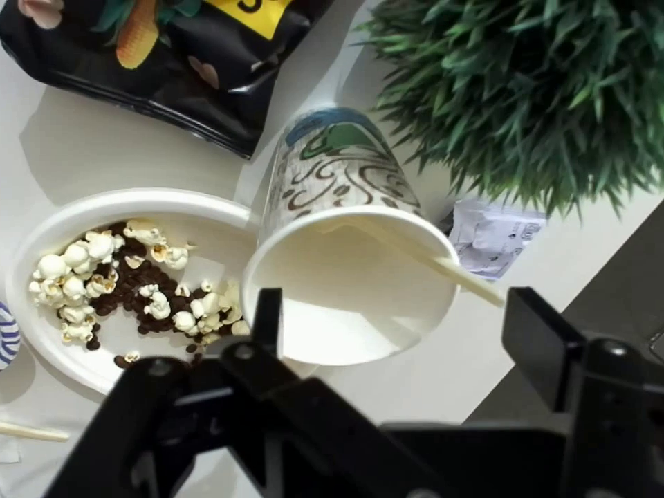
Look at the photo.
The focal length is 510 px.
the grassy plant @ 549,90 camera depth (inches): 6
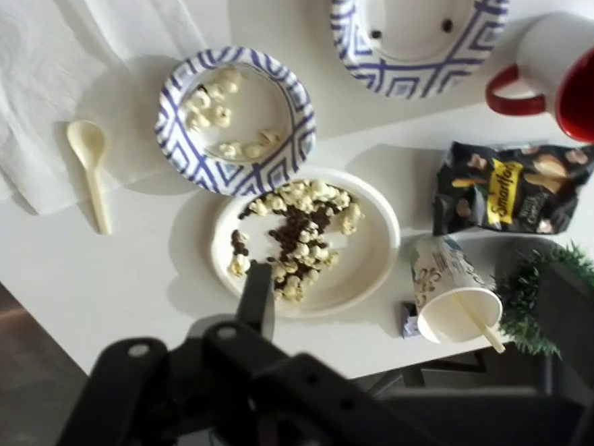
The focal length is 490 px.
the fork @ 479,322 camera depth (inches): 21
